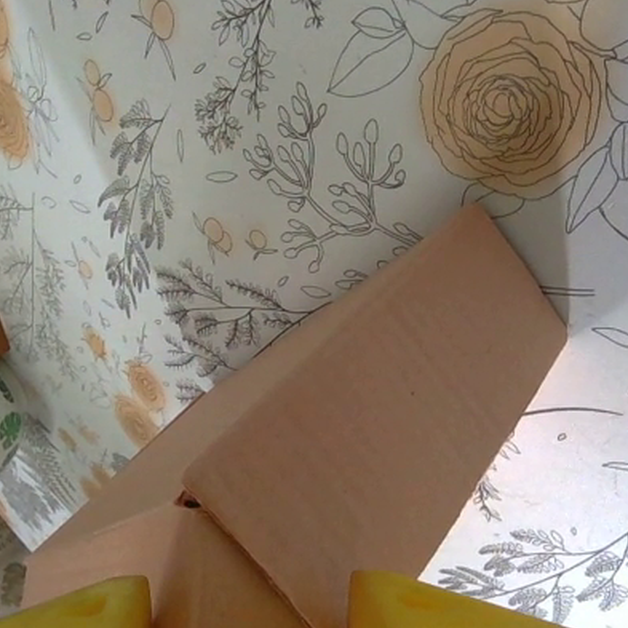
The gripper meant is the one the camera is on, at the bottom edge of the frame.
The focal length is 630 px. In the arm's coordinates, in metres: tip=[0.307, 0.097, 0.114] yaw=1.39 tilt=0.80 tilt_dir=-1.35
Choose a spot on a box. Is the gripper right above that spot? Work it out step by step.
Box: pixel (333, 461)
Spot straight below the gripper: (252, 603)
Offset right in the image: about -0.005 m (as if seen from straight overhead; perspective puts the point's pixel right of the landing spot)
Offset up in the image: about 0.005 m
Image right, in the arm's axes = (cos(yaw), sin(yaw)) = (cos(1.39), sin(1.39)) = (0.180, 0.984)
Image up, in the arm's axes = (-sin(yaw), cos(yaw)) = (-0.984, 0.180)
Move = offset right * image right + offset up * image up = -0.005 * (0.180, 0.984) + 0.005 * (-0.984, 0.180) = (-0.006, -0.004) m
Target = tip + move = (0.307, 0.097) + (-0.006, -0.004) = (0.301, 0.093) m
Length of the move = sqrt((-0.006)^2 + (-0.004)^2) = 0.007 m
Lined up (within 0.02 m)? 0.007 < 0.02, so yes
